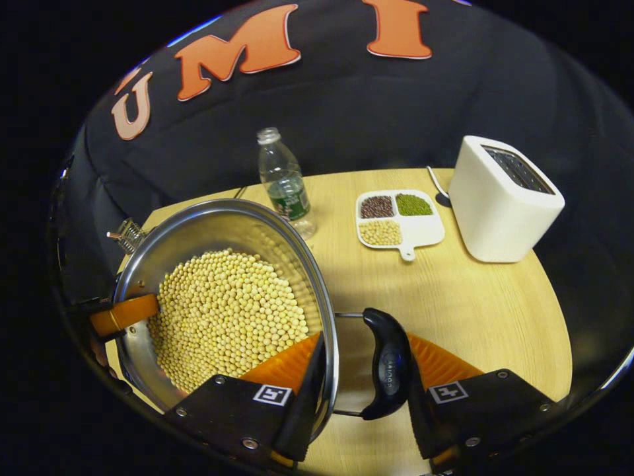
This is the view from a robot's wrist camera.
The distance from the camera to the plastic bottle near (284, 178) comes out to 29.4 centimetres.
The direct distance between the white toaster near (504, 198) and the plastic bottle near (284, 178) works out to 30.0 centimetres.
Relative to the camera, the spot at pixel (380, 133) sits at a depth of 50.0 centimetres.
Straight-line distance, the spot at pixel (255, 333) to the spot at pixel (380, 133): 58.0 centimetres.
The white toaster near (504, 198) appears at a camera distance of 18.1 centimetres.
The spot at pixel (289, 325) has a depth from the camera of 16.7 centimetres.
